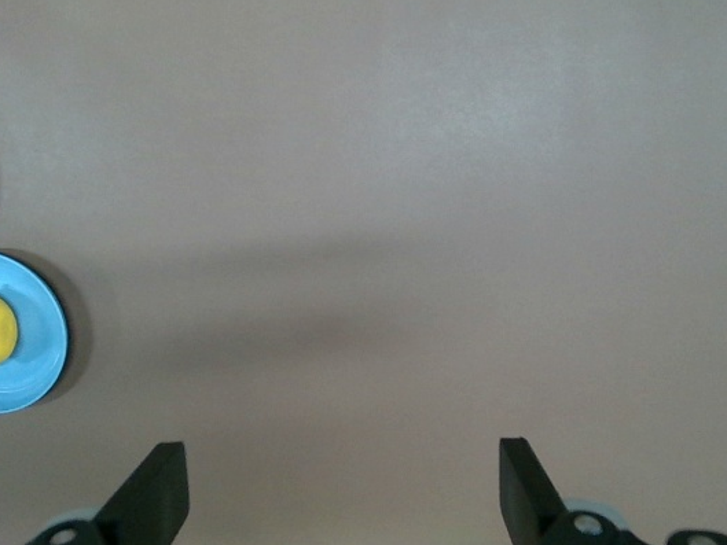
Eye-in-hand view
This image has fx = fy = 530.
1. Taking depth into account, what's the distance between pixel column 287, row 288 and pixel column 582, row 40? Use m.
Close to 0.423 m.
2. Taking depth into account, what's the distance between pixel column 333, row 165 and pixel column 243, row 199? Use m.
Close to 0.109 m.
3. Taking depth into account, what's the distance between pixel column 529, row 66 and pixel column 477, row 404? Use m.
Close to 0.388 m.
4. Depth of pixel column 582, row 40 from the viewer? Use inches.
I'd estimate 21.6 in.
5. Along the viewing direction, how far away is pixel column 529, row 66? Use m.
Estimated at 0.557 m.
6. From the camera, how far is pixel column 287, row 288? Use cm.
The depth is 62.1 cm.
